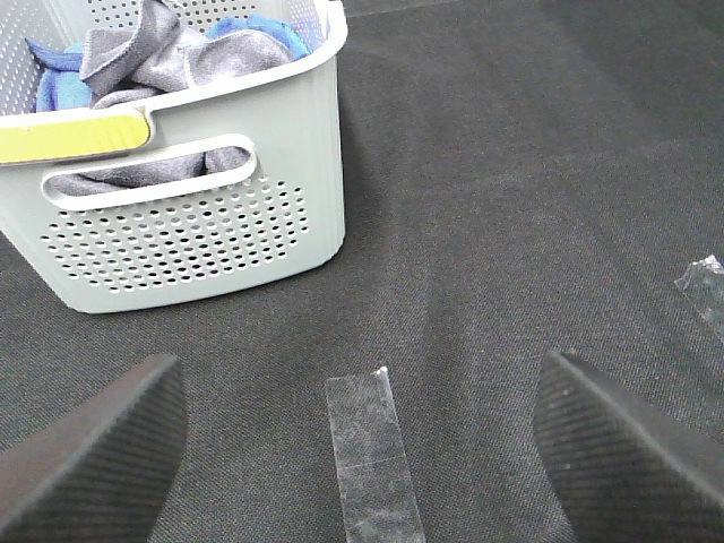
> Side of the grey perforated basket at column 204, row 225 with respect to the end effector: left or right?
left
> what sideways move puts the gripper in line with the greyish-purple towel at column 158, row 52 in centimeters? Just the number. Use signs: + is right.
-15.5
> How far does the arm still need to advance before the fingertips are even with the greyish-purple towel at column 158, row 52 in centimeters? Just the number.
37.5
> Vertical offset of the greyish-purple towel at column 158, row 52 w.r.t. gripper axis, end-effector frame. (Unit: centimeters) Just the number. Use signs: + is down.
-5.8
